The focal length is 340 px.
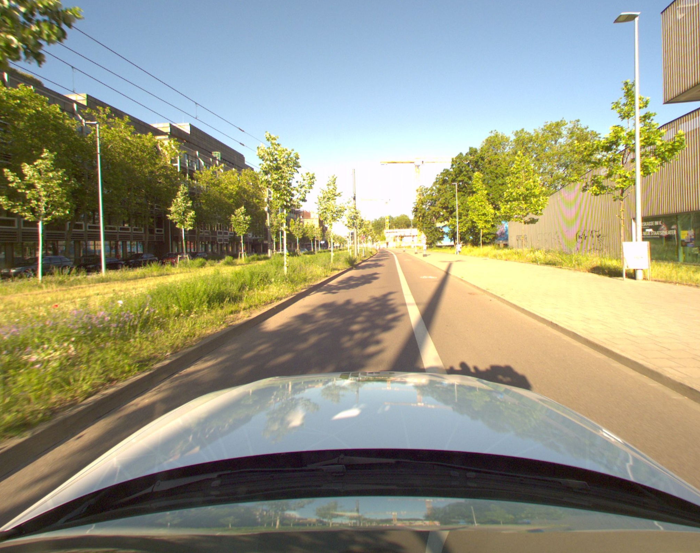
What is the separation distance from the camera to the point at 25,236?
3715cm

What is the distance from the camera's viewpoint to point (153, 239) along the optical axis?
183ft

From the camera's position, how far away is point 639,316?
6121 millimetres

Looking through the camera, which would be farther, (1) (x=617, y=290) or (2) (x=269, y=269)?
(2) (x=269, y=269)

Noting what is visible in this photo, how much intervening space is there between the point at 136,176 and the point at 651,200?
54737 millimetres

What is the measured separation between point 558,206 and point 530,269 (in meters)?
20.1

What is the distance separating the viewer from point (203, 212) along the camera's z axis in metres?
53.0

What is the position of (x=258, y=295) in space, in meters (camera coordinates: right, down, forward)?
(-2.47, 0.47, 9.36)

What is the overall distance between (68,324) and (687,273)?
14978 millimetres

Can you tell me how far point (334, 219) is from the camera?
2294cm

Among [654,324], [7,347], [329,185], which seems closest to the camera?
[7,347]

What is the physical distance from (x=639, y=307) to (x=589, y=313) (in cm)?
121

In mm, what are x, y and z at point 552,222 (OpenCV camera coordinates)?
(20426, -5370, 32704)

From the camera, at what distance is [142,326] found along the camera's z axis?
589 cm

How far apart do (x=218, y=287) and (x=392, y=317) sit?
13.7 ft

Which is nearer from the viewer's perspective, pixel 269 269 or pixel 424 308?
pixel 424 308

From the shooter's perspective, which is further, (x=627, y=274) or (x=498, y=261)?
(x=498, y=261)

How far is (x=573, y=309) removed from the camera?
23.2 feet

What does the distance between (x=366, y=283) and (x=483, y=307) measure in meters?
6.09

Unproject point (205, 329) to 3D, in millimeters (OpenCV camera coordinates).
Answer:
(-2387, 847, 5794)

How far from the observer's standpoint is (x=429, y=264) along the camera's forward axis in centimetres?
2612

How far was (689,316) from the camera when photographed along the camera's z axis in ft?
19.3

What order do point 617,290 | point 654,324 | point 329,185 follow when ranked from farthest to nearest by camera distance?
point 329,185, point 617,290, point 654,324
